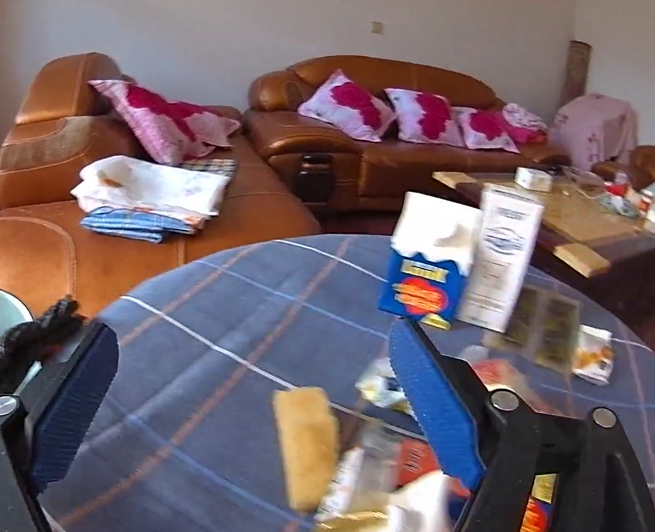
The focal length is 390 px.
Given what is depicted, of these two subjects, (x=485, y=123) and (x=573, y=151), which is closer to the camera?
(x=485, y=123)

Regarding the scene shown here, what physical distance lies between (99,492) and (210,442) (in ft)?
0.260

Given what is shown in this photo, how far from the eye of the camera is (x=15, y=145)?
3.018 ft

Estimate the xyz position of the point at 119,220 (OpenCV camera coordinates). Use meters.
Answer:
(-0.497, -0.102, 0.851)

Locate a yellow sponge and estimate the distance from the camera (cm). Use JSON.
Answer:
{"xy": [309, 445], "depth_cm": 21.6}

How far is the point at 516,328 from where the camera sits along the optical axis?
372 mm

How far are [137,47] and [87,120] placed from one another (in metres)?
1.383

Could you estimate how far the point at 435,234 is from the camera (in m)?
0.339

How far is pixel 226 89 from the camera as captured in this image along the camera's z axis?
240.5cm

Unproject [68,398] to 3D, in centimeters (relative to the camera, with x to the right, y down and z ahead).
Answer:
(-5.5, 3.2, 7.0)

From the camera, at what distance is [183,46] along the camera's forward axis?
2.155 metres

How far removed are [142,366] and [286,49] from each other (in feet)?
8.737

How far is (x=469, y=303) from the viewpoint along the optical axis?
37.0cm

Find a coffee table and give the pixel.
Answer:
(594, 228)

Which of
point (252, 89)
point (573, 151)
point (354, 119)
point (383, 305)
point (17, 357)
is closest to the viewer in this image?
point (17, 357)

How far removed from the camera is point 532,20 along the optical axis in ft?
9.897

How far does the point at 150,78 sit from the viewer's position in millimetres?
2171

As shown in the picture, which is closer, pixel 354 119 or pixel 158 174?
pixel 158 174

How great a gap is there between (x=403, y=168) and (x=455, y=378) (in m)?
2.047
